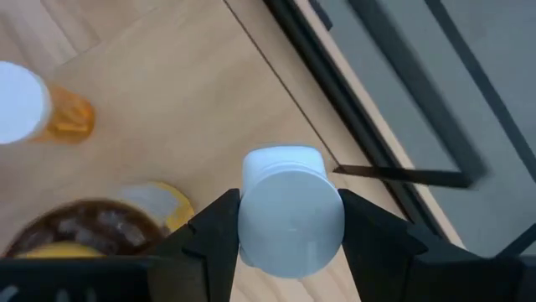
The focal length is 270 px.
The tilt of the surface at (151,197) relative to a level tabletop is 81°.
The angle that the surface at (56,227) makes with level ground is 45°.
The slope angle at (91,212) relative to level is 58°.
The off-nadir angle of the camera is 9°.
